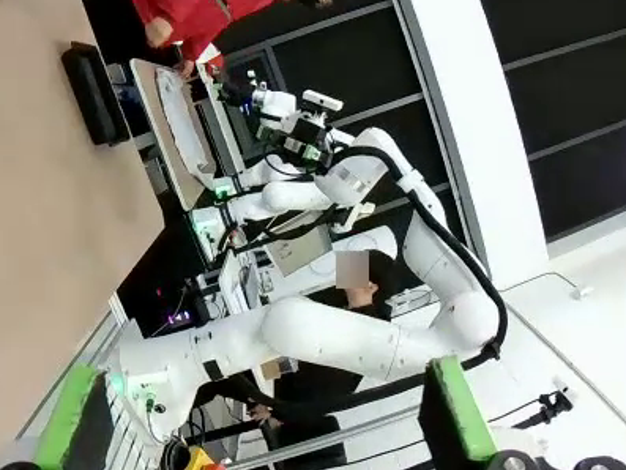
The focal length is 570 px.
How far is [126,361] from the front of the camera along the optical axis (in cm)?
99.7

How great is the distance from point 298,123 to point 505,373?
3.518 metres

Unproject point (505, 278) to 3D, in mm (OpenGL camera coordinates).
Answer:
(1830, -418, -5223)

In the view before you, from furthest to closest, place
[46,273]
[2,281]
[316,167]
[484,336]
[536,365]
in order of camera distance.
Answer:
[536,365] → [316,167] → [484,336] → [46,273] → [2,281]

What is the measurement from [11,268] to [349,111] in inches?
184.24

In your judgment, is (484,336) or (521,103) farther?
(521,103)

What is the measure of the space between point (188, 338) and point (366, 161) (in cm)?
47.9

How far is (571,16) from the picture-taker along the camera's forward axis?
187.06 inches

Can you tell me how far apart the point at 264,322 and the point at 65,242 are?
1.458 feet

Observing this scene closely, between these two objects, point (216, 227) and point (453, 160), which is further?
point (453, 160)

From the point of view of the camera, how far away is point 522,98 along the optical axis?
493.6 cm

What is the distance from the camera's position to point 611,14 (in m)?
4.776

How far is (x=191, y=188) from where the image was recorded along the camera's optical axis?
220.4 cm

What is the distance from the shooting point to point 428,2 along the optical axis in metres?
4.481

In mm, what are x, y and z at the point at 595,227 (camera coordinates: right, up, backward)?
(2861, 51, -5314)

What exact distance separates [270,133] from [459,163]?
13.601 ft

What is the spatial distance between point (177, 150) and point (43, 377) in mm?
1742

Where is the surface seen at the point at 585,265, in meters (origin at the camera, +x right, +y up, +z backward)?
(2.547, -0.301, -4.923)

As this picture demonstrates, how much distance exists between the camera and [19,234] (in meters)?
0.557

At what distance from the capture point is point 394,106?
501.6 centimetres

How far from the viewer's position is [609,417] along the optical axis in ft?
10.038

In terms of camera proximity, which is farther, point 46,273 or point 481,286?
point 481,286

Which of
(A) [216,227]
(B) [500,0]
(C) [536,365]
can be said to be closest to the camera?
(A) [216,227]
